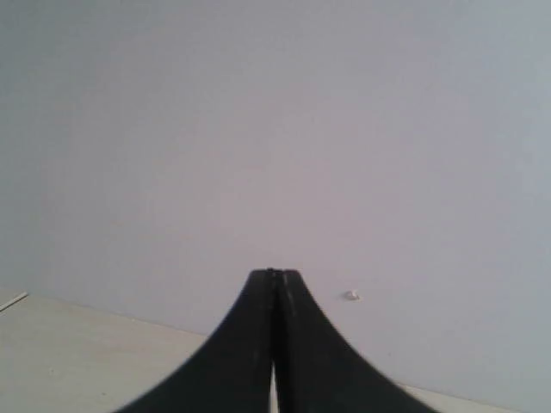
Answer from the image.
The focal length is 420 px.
How far into the scene is the spot at pixel (x=247, y=96), counting from the camera? Give it in centimetres.
63.2 cm
does the spot at pixel (x=105, y=263) sit further than 29 cm away from the lens
Yes
How far away does the spot at pixel (x=85, y=79) sit from the point where this was shot? Give it in centimetres.
64.0 cm
